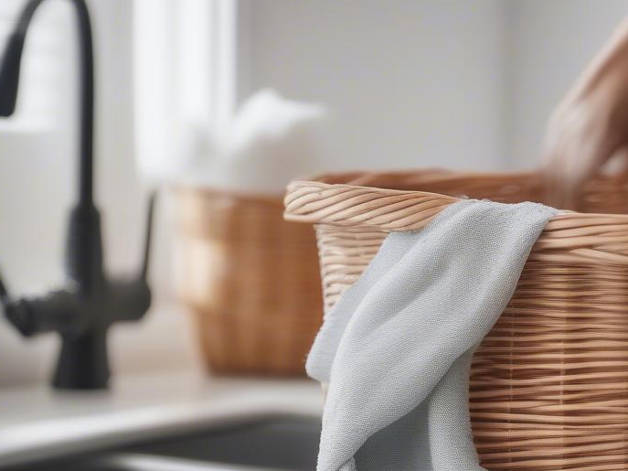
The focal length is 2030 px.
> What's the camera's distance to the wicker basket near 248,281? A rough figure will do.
Close to 229cm.
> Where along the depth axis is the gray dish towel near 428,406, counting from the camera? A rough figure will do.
Somewhere near 150cm.
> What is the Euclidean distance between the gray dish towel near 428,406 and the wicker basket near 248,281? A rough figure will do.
82cm or so.
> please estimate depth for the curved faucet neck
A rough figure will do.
215cm, roughly.
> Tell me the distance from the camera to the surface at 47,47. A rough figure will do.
Estimated at 232cm.
